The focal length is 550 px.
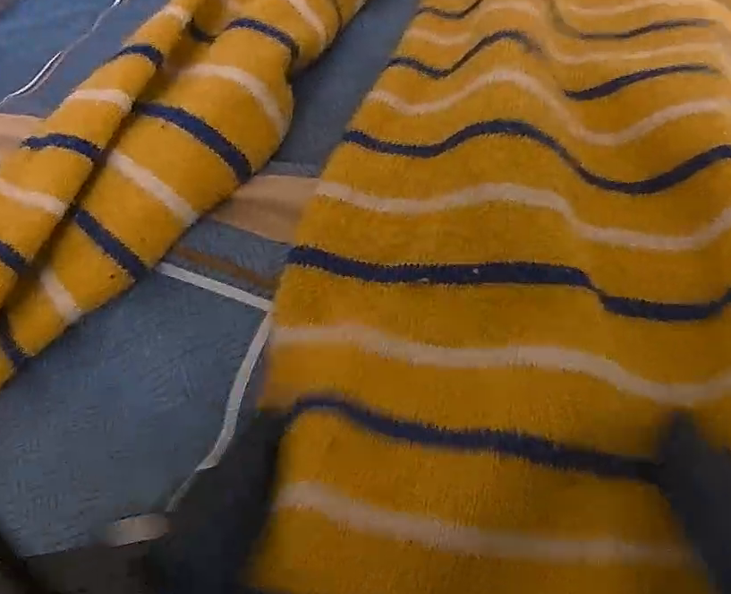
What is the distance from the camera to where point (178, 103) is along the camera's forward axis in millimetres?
159

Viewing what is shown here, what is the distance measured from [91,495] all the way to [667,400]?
0.441ft

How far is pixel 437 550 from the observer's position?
0.095 meters

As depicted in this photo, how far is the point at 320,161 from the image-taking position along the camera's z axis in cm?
16.2

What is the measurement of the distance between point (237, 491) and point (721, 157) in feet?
0.478

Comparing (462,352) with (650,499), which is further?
(462,352)

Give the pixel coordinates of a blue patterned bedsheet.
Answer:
(104, 437)

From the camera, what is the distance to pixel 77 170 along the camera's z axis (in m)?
0.147

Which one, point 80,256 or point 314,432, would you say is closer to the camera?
point 314,432

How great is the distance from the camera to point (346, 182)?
0.494ft

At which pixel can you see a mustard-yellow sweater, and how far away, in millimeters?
(569,222), 128 millimeters

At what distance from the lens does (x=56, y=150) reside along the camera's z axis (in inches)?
5.86

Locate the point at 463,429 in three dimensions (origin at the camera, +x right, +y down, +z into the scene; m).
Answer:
(0.019, 0.027, 0.108)

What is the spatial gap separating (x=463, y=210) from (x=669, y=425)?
7.2 centimetres

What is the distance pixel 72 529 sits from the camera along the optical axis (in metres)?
0.109

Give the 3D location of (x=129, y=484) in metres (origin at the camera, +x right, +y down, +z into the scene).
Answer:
(-0.056, 0.043, 0.115)

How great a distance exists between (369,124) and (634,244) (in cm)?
8.5

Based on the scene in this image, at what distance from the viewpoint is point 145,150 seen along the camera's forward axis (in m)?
0.153

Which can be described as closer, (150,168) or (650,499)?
(650,499)
